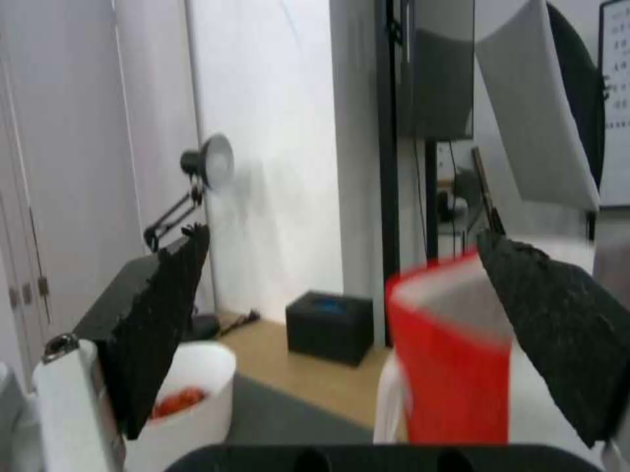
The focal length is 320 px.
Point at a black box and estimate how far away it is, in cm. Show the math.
Pixel: (331, 326)
Endpoints: (286, 321), (372, 334)
Apparent span = sqrt((372 - 286)**2 + (334 - 321)**2) = 87 px
Actual span ~ 22.7 cm
Depth = focal length * actual span / apparent span = 320 * 22.7 / 87 = 83.5 cm
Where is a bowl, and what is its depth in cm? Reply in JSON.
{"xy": [204, 366], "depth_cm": 70.2}
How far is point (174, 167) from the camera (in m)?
1.164
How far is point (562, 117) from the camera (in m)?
1.310
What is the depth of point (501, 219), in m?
2.608
